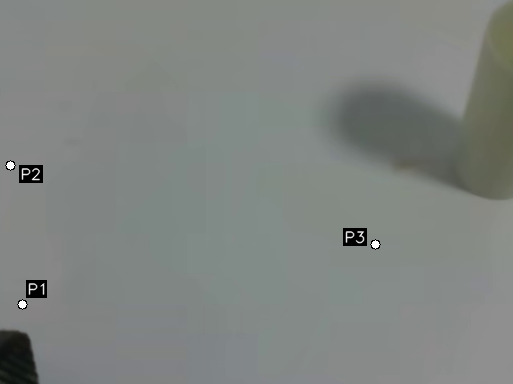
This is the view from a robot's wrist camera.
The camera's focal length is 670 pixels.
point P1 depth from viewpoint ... 35.8 centimetres
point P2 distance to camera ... 42.3 centimetres
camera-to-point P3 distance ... 38.5 centimetres
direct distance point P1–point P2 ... 10.4 centimetres
